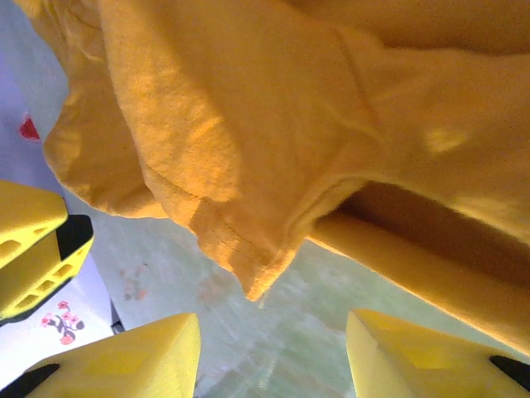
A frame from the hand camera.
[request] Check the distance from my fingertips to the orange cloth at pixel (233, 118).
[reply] 0.06 meters
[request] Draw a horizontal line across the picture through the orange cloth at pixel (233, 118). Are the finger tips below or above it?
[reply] below
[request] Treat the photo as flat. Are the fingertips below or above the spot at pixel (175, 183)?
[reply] below
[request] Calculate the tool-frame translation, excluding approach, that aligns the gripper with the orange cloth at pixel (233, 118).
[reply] left by 0.01 meters; up by 0.05 meters
